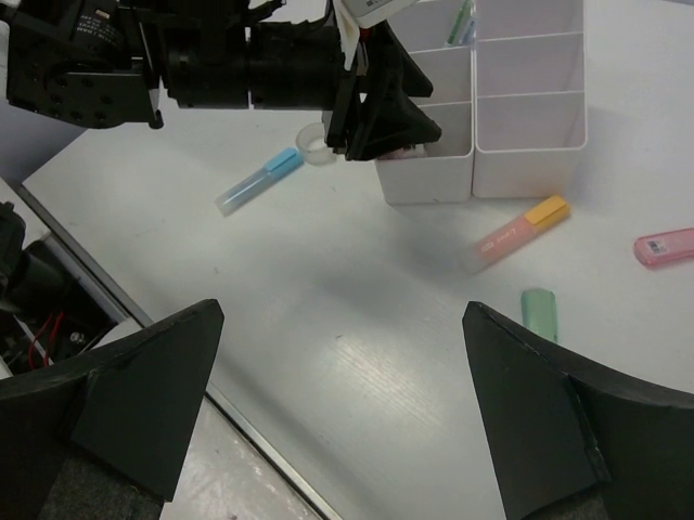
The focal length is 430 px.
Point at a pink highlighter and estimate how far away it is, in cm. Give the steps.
Pixel: (656, 249)
Edge pixels: (663, 234), (668, 263)
Span in the image = √((668 − 663)² + (263 − 234)²) = 29 px
Real span ≈ 2.6 cm
Depth = focal length × real span ÷ span in the image = 430 × 2.6 ÷ 29 = 38.6 cm
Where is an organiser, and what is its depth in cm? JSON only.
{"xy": [506, 103], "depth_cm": 38.4}
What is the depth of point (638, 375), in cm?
32.9
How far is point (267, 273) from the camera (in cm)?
45.1
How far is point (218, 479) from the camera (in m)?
0.35
